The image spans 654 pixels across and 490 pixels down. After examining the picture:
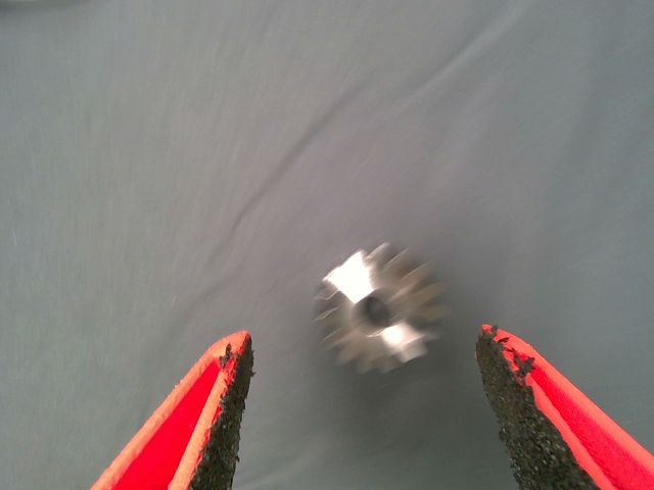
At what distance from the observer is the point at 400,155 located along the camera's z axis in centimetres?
19.2

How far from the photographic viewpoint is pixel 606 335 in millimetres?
202

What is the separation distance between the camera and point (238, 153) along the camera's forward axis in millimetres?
191

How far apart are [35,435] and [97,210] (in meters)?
0.12

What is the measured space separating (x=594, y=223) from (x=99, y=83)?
0.835 ft

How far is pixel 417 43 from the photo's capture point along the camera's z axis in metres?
0.19

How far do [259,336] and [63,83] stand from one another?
15.6cm

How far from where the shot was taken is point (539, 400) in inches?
2.76

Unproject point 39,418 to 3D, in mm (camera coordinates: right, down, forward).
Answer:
(-148, 90, 196)

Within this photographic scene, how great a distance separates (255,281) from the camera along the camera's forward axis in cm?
19.7

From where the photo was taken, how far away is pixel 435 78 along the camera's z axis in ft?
0.62

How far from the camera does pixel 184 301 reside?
0.20m

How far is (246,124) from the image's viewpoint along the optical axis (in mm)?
191

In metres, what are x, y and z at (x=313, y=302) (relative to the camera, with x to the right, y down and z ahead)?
(-0.010, 0.032, 0.197)

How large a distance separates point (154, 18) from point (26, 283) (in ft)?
0.47

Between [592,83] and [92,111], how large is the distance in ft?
0.80

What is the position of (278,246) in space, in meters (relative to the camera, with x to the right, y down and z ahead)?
(-0.027, 0.003, 0.195)

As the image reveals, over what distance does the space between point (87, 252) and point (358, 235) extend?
0.14 metres
